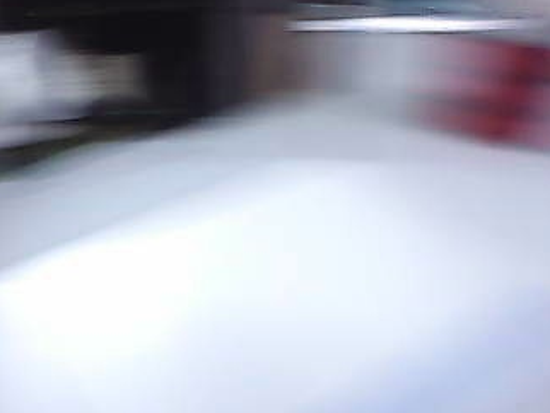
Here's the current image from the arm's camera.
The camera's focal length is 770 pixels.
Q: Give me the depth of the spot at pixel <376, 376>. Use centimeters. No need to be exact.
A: 27 cm
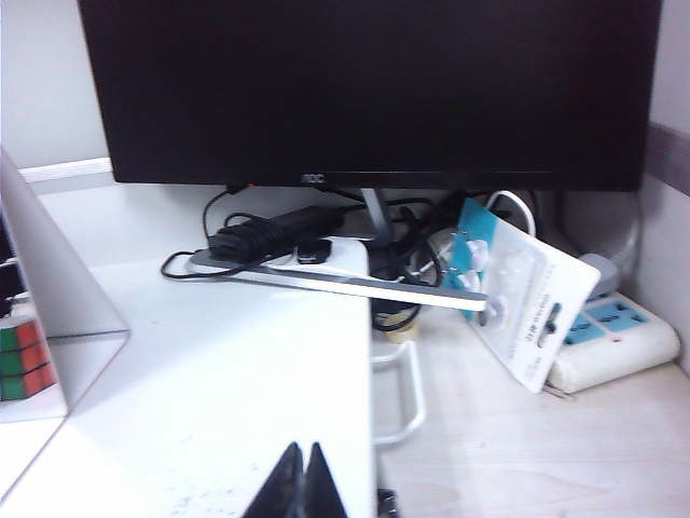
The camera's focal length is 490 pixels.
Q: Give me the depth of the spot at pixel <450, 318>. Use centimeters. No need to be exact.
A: 47 cm
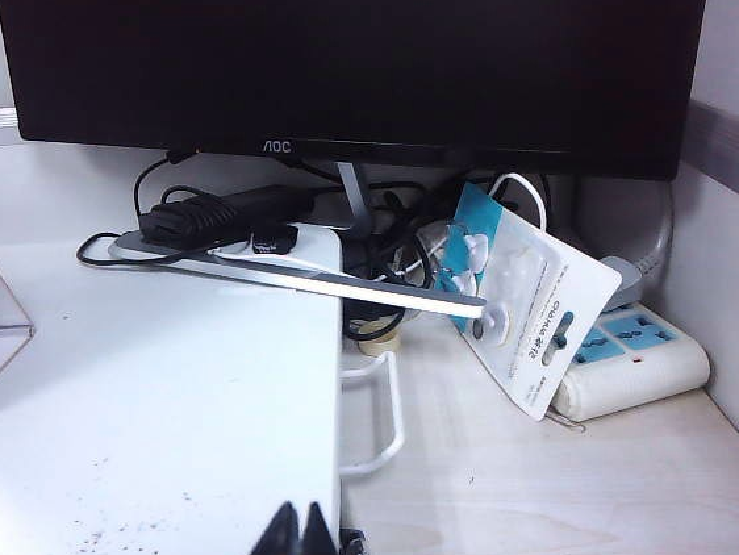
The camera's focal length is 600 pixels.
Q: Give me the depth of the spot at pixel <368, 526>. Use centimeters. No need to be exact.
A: 30 cm
